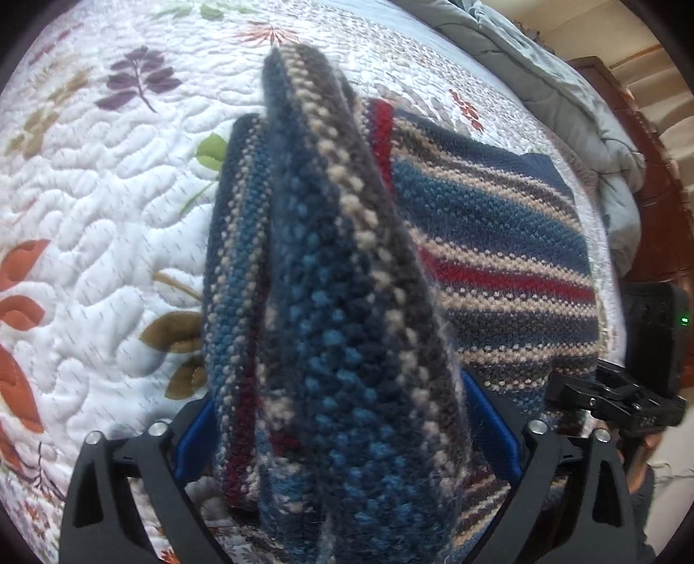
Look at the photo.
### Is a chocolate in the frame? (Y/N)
N

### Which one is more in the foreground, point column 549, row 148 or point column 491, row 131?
point column 491, row 131

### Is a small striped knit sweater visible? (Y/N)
Y

